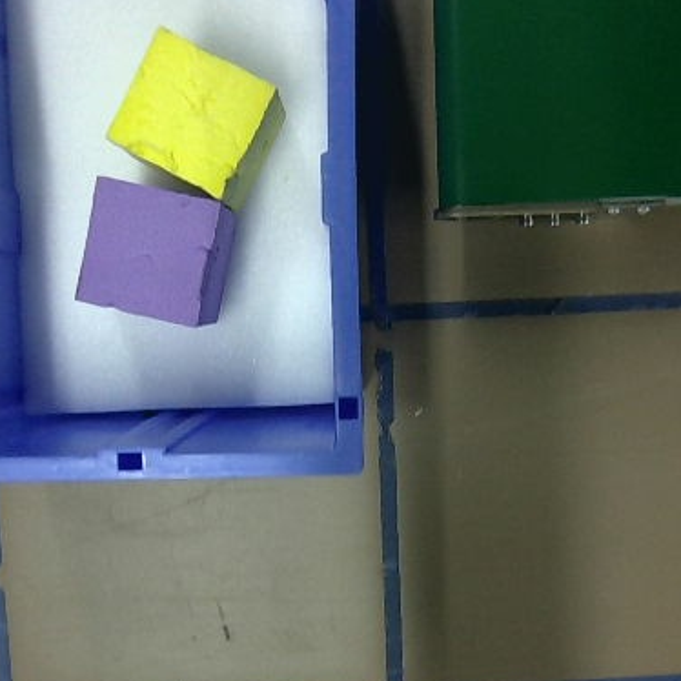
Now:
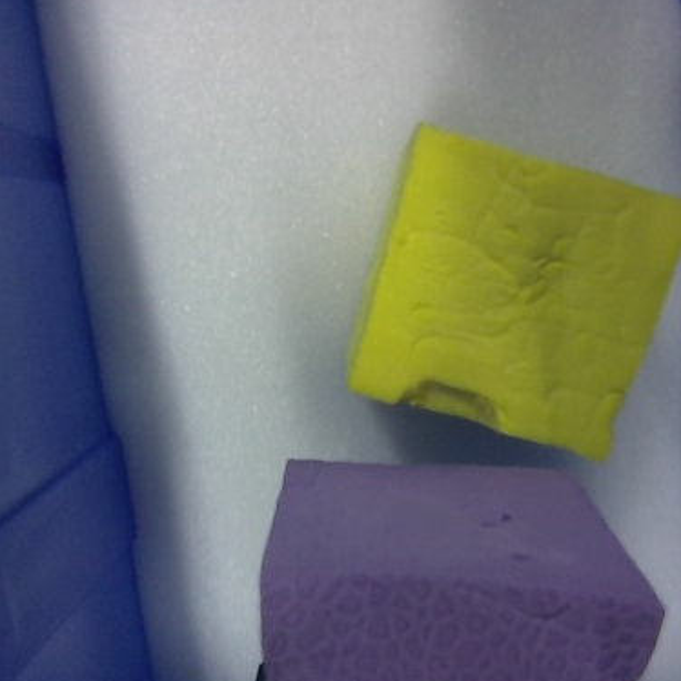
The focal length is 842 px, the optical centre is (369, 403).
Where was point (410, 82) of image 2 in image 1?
out of view
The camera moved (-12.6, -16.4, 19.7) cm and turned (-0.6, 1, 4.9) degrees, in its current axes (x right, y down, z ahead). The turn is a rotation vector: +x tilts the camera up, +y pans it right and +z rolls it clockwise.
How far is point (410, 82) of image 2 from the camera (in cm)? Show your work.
In image 1: out of view, so can't triangulate
Estimated depth ≈ 22.5 cm
